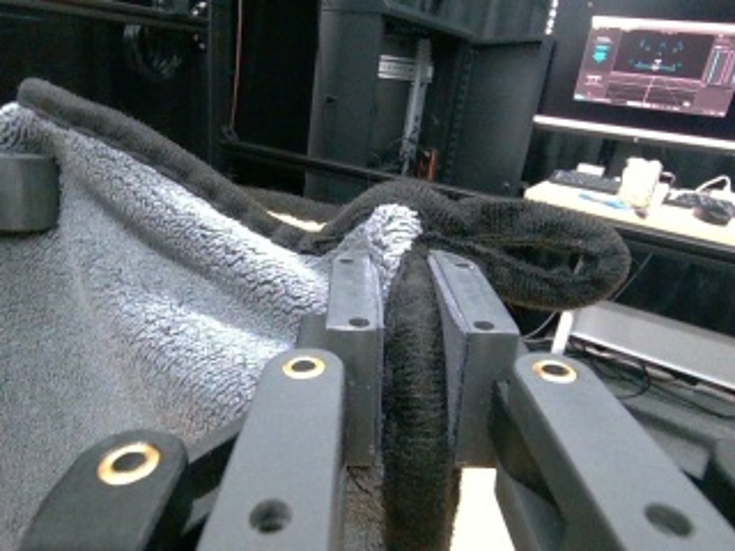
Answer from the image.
Seen from the camera, of the surface at (341, 343) and the surface at (511, 104) the further one is the surface at (511, 104).
Seen from the camera, of the surface at (189, 109) and the surface at (79, 127) the further one is the surface at (189, 109).
Seen from the camera, of the surface at (667, 212) and the surface at (517, 125) the further one is the surface at (517, 125).
From where the picture was taken, the surface at (235, 239) is about 136 mm away.
The distance separating the surface at (511, 104) and the surface at (79, 127) is roughly 1531 mm.
The Euclidean distance from the surface at (517, 125) to the surface at (667, 212) measures 508 mm.
